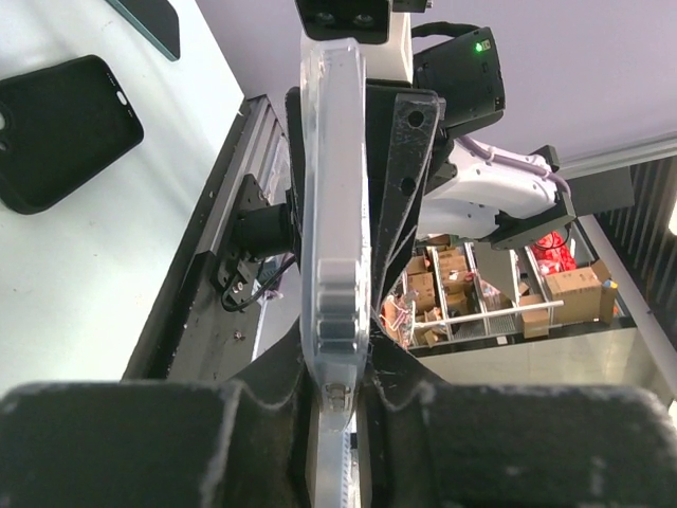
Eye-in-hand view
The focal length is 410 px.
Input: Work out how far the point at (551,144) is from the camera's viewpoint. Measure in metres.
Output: 0.80
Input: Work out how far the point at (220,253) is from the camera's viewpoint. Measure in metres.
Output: 0.47
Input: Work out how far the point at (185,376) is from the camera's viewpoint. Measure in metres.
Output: 0.38
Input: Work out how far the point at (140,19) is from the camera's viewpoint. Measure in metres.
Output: 0.41
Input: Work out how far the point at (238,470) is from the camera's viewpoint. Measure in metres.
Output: 0.04
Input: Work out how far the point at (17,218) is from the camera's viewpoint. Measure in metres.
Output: 0.26
